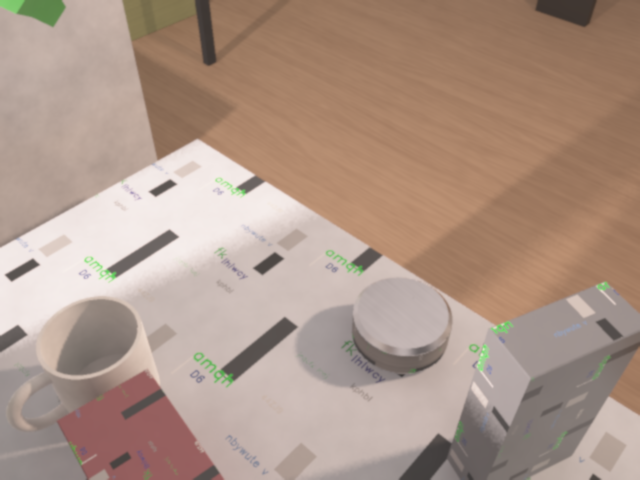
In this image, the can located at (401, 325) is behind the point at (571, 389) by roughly 0.146m.
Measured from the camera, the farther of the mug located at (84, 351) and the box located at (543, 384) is the mug.
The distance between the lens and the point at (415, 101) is 2.348m.
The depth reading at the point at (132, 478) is 0.384m.
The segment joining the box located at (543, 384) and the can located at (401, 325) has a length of 0.182m.
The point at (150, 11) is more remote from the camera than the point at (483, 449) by 2.246m.
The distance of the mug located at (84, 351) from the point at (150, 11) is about 2.447m.
